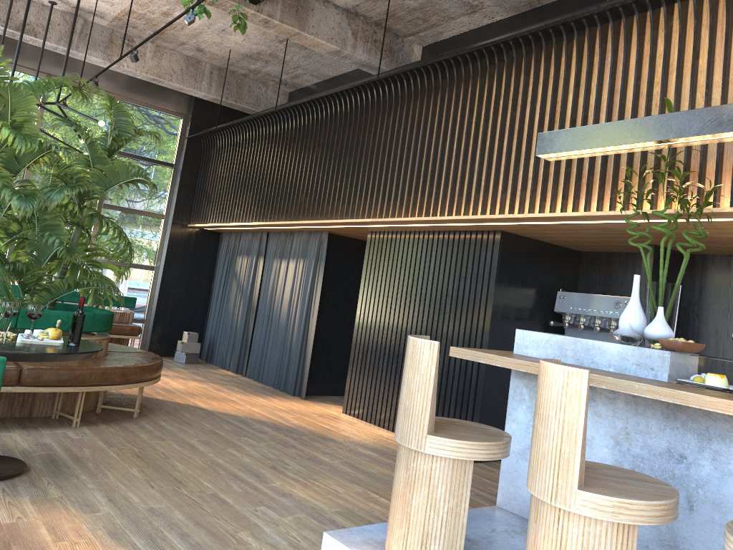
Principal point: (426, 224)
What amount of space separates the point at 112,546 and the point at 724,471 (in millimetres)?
2807

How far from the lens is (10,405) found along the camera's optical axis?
4932mm

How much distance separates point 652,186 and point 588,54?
118cm

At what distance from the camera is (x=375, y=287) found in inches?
273

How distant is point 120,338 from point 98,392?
4.01 m

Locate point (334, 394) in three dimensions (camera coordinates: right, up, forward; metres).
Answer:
(-1.17, -2.16, 8.09)

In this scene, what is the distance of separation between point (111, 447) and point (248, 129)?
5.30 meters

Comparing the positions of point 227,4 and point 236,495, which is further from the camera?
point 227,4

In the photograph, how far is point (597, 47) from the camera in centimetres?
471

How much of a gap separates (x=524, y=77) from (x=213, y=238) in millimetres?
6791

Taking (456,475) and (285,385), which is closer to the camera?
(456,475)

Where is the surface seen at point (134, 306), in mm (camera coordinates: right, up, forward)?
(-4361, -1235, 9489)

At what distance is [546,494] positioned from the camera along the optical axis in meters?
2.25

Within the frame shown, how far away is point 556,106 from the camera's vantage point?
4900mm

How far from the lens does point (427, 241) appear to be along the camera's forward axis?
6.44 metres

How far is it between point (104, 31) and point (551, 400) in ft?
28.2

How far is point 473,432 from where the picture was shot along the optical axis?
2950 millimetres

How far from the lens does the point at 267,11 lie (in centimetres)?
653

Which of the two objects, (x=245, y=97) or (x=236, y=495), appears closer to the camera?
(x=236, y=495)

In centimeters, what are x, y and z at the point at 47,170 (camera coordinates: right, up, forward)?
(-533, 76, 892)

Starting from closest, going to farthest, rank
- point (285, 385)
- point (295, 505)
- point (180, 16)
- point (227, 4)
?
1. point (295, 505)
2. point (180, 16)
3. point (227, 4)
4. point (285, 385)

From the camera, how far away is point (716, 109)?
3.24m

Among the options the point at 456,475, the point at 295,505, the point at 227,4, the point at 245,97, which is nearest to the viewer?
the point at 456,475
